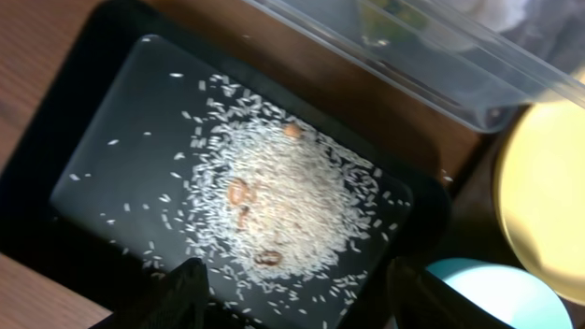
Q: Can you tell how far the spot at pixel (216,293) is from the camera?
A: about 24.1 cm
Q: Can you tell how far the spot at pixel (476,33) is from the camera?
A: about 13.9 cm
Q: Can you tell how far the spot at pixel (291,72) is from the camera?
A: about 23.5 cm
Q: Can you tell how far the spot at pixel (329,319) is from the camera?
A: about 24.5 cm
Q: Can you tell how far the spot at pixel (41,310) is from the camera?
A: about 24.1 cm
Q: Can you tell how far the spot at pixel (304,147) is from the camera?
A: about 23.5 cm
